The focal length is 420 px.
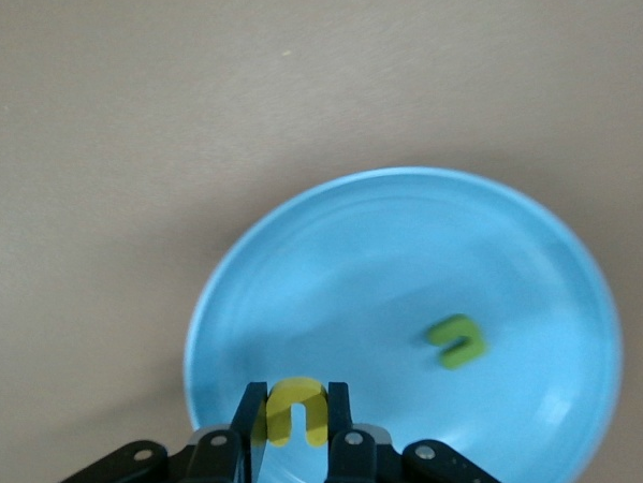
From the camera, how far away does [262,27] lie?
18.3 centimetres

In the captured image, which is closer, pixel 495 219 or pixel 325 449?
pixel 495 219

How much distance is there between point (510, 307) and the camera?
199 mm

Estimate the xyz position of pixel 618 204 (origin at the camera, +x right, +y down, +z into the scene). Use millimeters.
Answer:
(143, -18, 198)

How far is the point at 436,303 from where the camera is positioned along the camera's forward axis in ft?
0.655

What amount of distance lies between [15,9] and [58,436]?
0.684 ft

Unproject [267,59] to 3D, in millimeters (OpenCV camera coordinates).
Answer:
(-24, -81, 185)

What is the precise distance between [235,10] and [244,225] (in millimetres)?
95

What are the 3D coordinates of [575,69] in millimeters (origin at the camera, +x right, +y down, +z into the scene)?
(115, -78, 187)

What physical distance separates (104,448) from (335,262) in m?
0.162

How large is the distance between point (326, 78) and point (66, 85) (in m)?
0.117

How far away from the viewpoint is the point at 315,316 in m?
0.200

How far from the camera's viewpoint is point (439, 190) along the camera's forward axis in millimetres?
181

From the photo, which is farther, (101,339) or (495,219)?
(101,339)

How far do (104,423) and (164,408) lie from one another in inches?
1.34

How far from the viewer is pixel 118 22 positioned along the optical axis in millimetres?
182

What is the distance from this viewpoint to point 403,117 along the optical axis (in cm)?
19.0

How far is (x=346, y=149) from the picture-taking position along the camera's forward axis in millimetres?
193

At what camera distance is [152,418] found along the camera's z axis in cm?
21.7

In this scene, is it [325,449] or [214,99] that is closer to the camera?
[214,99]

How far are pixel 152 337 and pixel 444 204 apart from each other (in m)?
0.156
